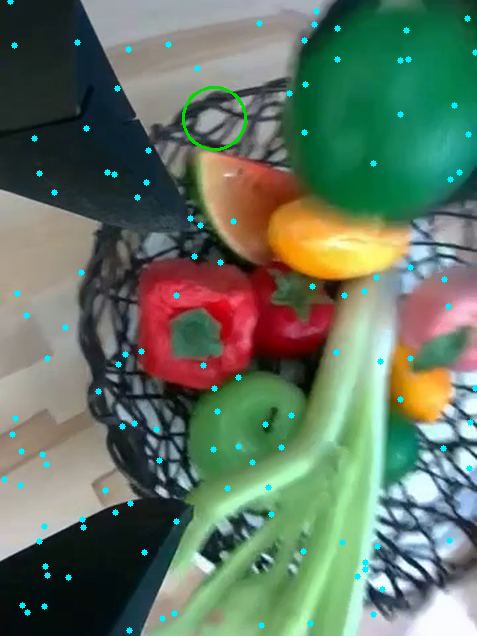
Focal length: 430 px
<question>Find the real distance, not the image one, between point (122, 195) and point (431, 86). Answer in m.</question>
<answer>0.118 m</answer>
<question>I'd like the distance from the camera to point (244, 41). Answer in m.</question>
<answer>0.411 m</answer>
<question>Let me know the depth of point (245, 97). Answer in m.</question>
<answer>0.394 m</answer>
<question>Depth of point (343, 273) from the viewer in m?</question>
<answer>0.276 m</answer>
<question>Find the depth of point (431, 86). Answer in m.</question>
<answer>0.145 m</answer>
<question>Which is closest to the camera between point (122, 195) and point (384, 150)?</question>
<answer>Point (122, 195)</answer>
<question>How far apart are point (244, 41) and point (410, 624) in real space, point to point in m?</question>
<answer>0.531 m</answer>
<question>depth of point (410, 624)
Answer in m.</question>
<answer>0.341 m</answer>
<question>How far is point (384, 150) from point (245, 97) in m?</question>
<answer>0.281 m</answer>
